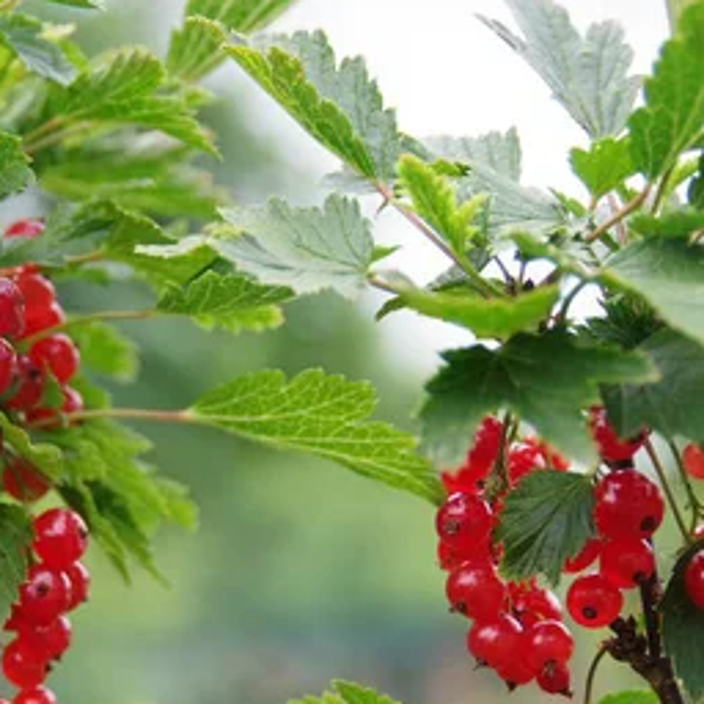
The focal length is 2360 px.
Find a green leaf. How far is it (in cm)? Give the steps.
Location: (317, 424)
Opposite edges: (215, 389), (435, 477)
Apparent size = √((435 - 215)² + (477 - 389)²) = 237 px
Real size ≈ 4.0 cm
Distance = focal length · real size / apparent size = 2360 · 4.0 / 237 = 39.8 cm
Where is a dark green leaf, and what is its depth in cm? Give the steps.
Location: (545, 523)
Opposite edges: (512, 578), (576, 474)
Apparent size = √((576 - 512)² + (578 - 474)²) = 122 px
Real size ≈ 1.9 cm
Distance = focal length · real size / apparent size = 2360 · 1.9 / 122 = 36.8 cm
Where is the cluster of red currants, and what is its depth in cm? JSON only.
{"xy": [23, 666], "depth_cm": 41.4}
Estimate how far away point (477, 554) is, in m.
0.37
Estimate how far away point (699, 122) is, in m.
0.34
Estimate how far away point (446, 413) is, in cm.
33.3
